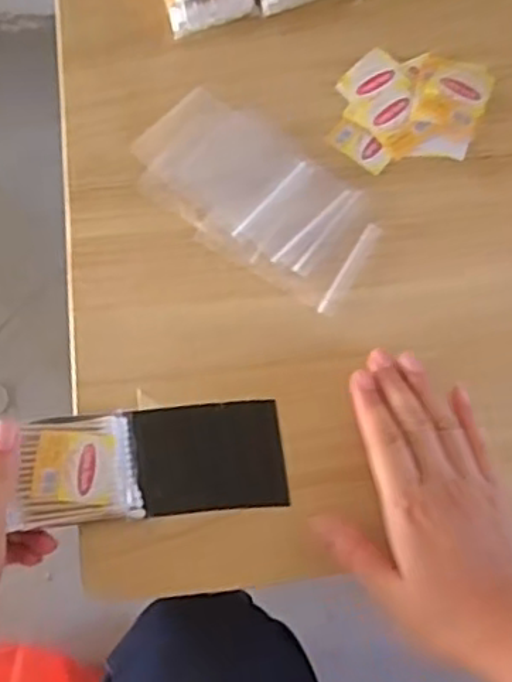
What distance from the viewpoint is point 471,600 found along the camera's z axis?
0.39m

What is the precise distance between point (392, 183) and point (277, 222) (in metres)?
0.08

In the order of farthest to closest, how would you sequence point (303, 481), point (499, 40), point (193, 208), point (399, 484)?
point (499, 40) > point (193, 208) > point (303, 481) > point (399, 484)

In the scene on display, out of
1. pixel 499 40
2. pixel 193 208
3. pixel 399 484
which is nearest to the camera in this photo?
pixel 399 484

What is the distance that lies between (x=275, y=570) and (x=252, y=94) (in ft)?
1.04

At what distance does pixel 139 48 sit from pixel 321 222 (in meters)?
0.18

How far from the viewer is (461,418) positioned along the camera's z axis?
0.46 meters

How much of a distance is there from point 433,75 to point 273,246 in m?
0.16

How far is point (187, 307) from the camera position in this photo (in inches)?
19.83

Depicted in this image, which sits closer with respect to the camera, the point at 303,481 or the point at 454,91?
the point at 303,481

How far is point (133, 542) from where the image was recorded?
0.46 m

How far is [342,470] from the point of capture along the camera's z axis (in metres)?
0.46

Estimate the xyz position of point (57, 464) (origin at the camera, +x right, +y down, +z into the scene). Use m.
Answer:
(-0.113, 0.071, 0.460)

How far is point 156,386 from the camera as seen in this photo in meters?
0.49

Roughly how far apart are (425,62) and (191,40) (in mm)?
160

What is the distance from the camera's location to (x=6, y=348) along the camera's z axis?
1.01 metres

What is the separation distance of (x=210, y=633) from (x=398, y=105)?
1.175ft

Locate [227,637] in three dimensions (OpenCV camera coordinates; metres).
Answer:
(-0.018, 0.181, 0.492)

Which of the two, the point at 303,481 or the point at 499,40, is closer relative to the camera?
the point at 303,481

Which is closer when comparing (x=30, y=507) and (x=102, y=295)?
(x=30, y=507)

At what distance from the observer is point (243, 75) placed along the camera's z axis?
559mm

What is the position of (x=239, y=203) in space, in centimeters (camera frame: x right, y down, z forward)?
(-1.0, -8.8, 52.0)

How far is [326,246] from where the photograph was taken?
506mm
